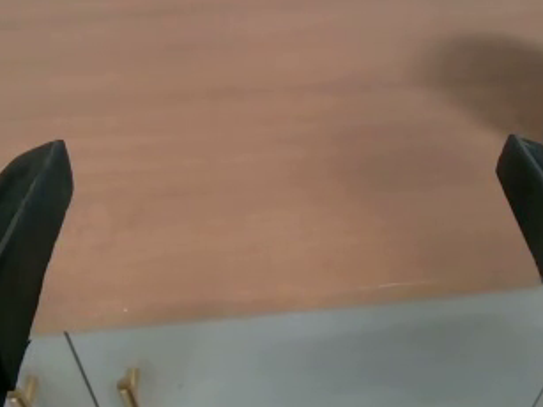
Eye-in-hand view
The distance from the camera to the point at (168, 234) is 42 cm.
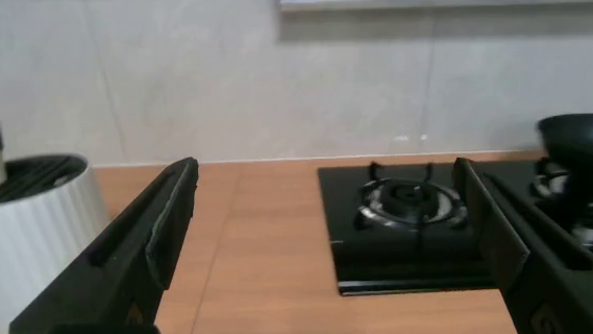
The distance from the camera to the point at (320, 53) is 79 cm.
